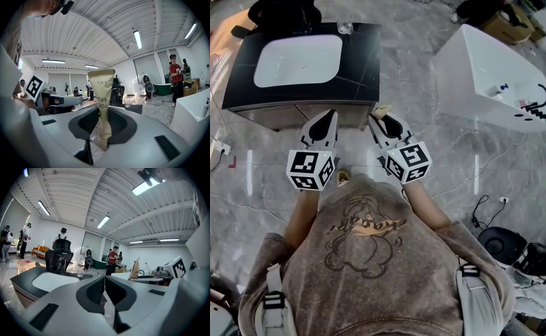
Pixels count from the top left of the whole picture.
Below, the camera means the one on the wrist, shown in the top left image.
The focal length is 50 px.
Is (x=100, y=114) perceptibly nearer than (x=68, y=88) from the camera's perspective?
Yes

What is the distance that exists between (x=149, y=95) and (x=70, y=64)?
523.3cm

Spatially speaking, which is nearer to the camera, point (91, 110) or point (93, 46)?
point (91, 110)

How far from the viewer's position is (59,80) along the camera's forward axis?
307.9 cm

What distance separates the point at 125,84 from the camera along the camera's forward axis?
3.620 meters

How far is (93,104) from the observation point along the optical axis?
879mm

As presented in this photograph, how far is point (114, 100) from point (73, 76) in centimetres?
442.6

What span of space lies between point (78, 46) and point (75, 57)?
2.465 feet

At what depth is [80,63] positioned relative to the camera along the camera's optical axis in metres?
3.306

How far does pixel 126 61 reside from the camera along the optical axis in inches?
134.62

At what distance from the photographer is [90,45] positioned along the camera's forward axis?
1.830 meters

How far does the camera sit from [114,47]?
2.220 meters

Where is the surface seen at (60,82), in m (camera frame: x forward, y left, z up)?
(3.156, 3.473, 0.068)

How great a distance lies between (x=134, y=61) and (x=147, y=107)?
10.030ft

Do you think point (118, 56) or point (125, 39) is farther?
point (118, 56)

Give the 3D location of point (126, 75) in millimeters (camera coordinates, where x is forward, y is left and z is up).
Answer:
(3520, -1640, 607)

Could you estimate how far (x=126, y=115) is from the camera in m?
0.065

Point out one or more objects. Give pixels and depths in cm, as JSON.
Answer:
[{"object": "packet", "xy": [102, 95], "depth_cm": 9.0}]
